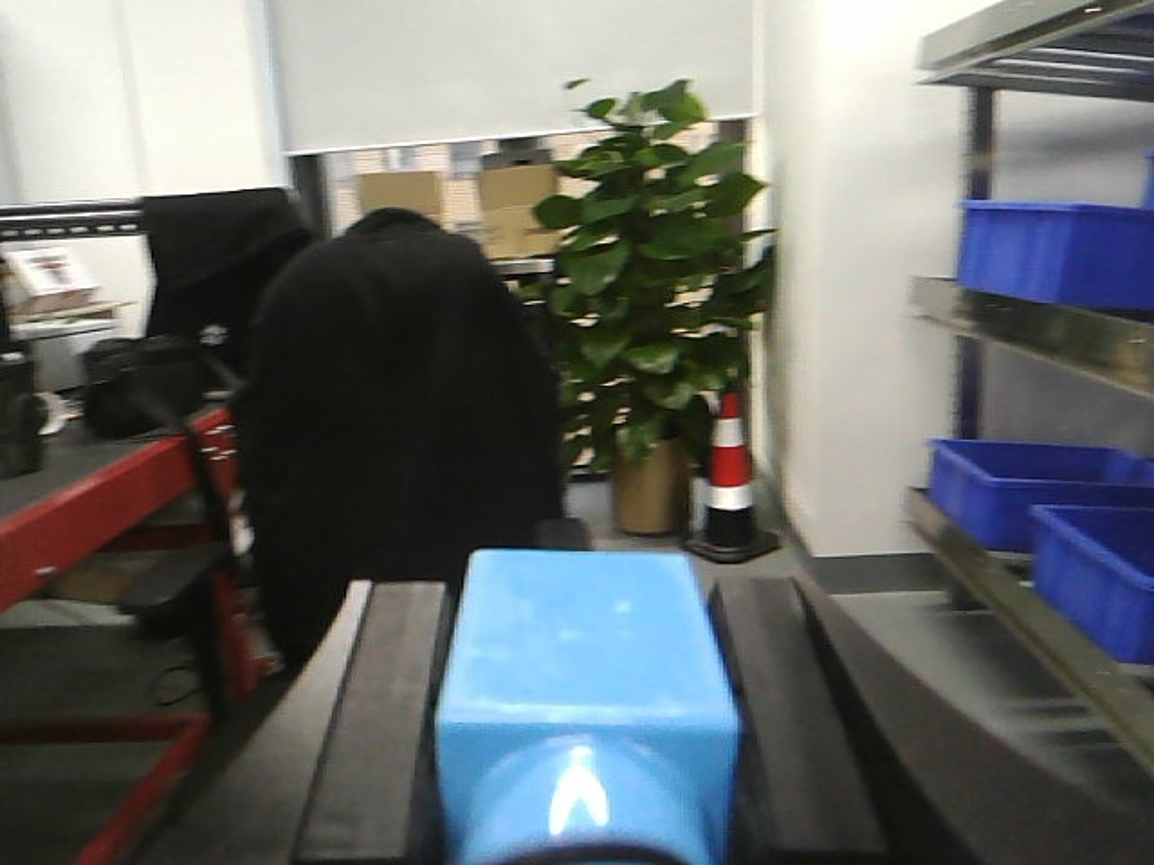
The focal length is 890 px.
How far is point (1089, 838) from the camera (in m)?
0.07
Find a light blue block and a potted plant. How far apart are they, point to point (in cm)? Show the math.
Light blue block: at (585, 656), depth ~ 9.2 cm
Potted plant: at (657, 273), depth ~ 275.1 cm
Gap in the image plane ~ 49.8 cm
Depth gap = 275.1 - 9.2 = 265.9 cm
Total distance = sqrt(gap in the image plane**2 + depth gap**2) = sqrt(49.8**2 + 265.9**2) = 270.5 cm
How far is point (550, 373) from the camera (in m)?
1.50
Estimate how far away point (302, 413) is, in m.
1.48
